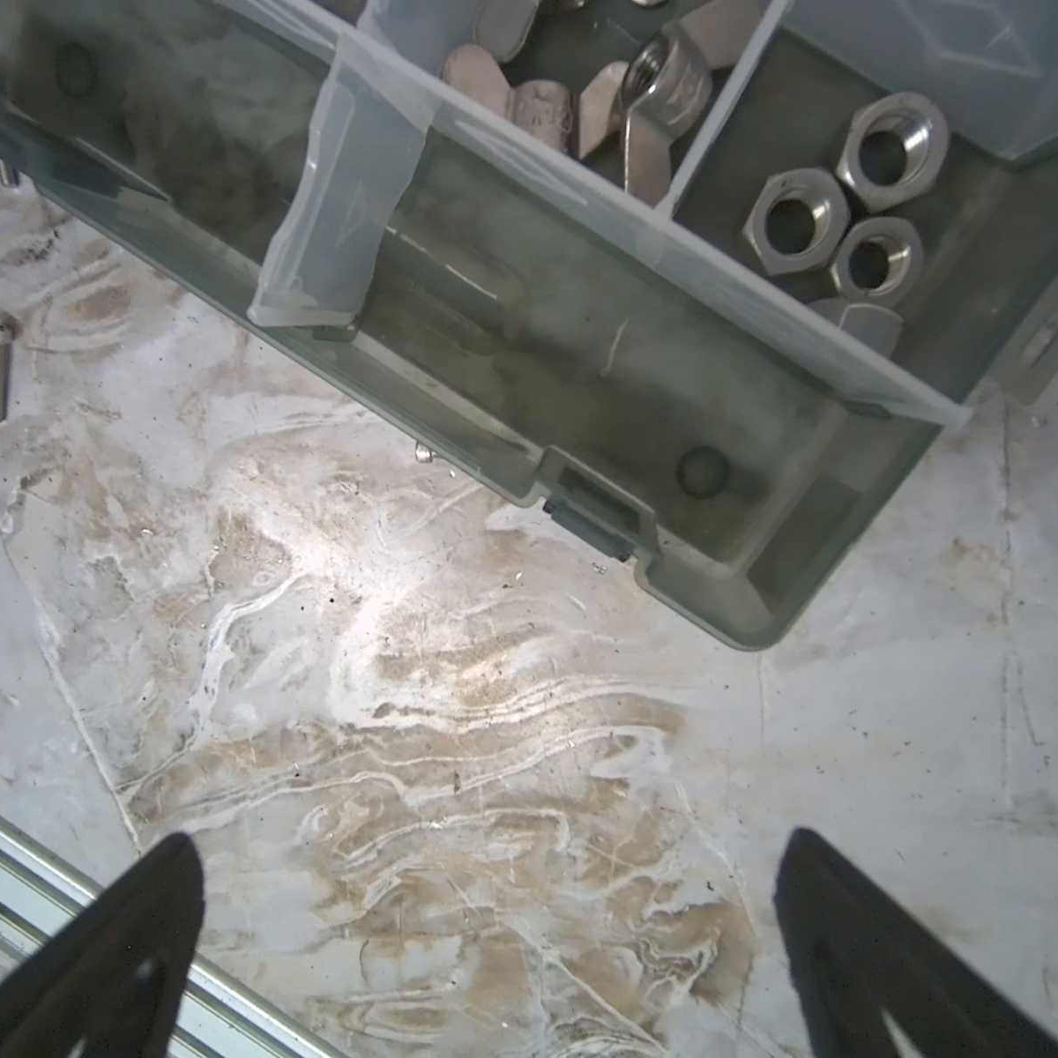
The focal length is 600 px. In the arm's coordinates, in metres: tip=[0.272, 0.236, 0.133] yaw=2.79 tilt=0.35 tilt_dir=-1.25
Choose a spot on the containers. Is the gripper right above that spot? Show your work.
Containers: pixel (724, 114)
Spot straight below the gripper: (561, 612)
Gap right in the picture ≈ 0.035 m
Gap up in the picture ≈ 0.119 m
Picture right, in the arm's axes = (cos(yaw), sin(yaw)) = (cos(2.79), sin(2.79)) = (-0.939, 0.344)
Picture up, in the arm's axes = (-sin(yaw), cos(yaw)) = (-0.344, -0.939)
Move = gap right × picture right + gap up × picture up = 0.035 × (-0.939, 0.344) + 0.119 × (-0.344, -0.939) = (-0.074, -0.100) m
Goal = tip + move = (0.272, 0.236) + (-0.074, -0.100) = (0.198, 0.136) m
Length of the move = √((-0.074)² + (-0.100)²) = 0.124 m
Lined up (within 0.02 m)? 0.124 ≥ 0.02, so no
